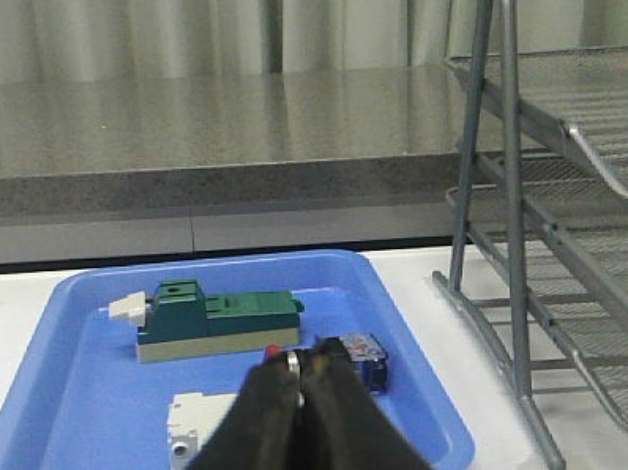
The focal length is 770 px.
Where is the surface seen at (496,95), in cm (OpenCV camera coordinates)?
(12.0, -9.2, 51.5)

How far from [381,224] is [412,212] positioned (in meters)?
0.033

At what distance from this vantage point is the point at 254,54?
4.223 feet

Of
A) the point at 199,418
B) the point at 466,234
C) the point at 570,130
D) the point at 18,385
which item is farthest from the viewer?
the point at 466,234

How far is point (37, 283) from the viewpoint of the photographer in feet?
2.361

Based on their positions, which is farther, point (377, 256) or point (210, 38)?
point (210, 38)

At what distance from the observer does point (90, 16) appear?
4.107ft

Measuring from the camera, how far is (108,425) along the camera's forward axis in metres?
0.491

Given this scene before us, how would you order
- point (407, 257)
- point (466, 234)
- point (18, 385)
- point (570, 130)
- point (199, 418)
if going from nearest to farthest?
point (570, 130)
point (199, 418)
point (18, 385)
point (466, 234)
point (407, 257)

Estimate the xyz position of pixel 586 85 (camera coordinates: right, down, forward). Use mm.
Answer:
(226, -124, 650)

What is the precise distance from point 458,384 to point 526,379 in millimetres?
64

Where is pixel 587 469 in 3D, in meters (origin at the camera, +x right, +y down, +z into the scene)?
(0.153, 0.131, 0.438)

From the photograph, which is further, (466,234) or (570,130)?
(466,234)

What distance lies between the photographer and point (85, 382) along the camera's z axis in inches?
21.26

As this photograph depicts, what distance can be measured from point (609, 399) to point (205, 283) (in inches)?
14.25

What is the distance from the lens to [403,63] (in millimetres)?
1318

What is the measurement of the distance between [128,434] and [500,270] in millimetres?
274

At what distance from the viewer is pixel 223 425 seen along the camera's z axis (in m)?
0.101

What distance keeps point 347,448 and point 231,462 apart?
1.4cm

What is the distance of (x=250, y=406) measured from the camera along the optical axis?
106 millimetres

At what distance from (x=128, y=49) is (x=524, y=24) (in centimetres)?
68.0

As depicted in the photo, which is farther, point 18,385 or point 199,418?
point 18,385

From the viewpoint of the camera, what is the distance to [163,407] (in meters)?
0.507
